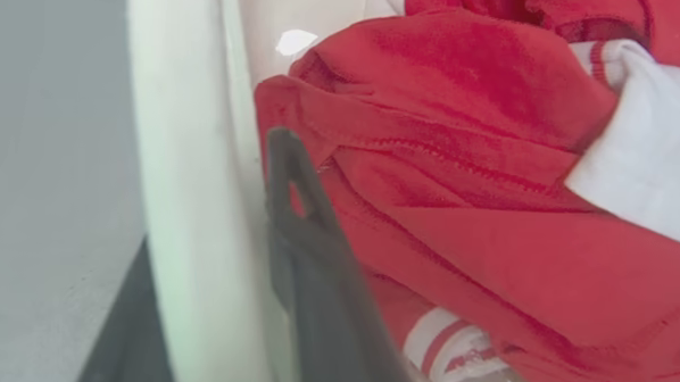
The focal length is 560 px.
In camera coordinates, the point at 96,76 has a depth of 35.2 cm.
In camera coordinates, the point at 503,177 has a depth of 19.7 cm.
In camera coordinates, the point at 546,177 has a depth of 19.3 cm.
In camera coordinates, the point at 93,65 has a depth of 35.1 cm.
In camera coordinates, the point at 30,301 has a depth of 33.9 cm.
